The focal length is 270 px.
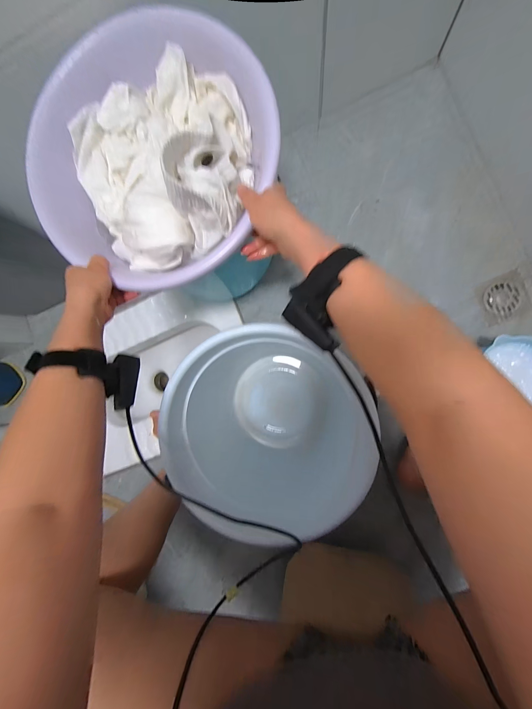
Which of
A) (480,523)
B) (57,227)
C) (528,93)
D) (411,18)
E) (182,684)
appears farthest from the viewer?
(411,18)

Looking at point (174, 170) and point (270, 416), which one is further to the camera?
point (270, 416)

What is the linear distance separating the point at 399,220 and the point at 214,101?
18.20 inches

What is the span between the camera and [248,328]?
39.8cm

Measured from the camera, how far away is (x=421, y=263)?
0.608m

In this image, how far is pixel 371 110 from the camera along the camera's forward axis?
63.6 cm

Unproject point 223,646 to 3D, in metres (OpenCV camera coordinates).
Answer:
(-0.054, 0.375, 0.342)

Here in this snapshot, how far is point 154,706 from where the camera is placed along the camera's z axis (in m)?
0.291

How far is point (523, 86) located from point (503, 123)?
5.7 cm

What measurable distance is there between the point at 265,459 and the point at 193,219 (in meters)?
0.512

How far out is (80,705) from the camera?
0.168 metres

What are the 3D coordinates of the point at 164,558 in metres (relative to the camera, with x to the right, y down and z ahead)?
(-0.275, 0.555, 0.725)

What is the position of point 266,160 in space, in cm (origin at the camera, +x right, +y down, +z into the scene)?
(0.1, -24.5, 33.5)

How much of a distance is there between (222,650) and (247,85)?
0.740 meters

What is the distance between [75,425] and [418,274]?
0.687 metres

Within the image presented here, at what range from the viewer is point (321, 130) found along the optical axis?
2.124ft

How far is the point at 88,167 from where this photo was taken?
0.413m

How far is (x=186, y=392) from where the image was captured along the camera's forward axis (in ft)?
1.452

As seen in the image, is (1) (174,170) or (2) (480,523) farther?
(1) (174,170)

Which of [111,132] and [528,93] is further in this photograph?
[528,93]

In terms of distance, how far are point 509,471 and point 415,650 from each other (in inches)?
13.30

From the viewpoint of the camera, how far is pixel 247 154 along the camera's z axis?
1.325 feet

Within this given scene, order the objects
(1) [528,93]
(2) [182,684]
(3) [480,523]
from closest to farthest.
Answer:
(3) [480,523] → (2) [182,684] → (1) [528,93]
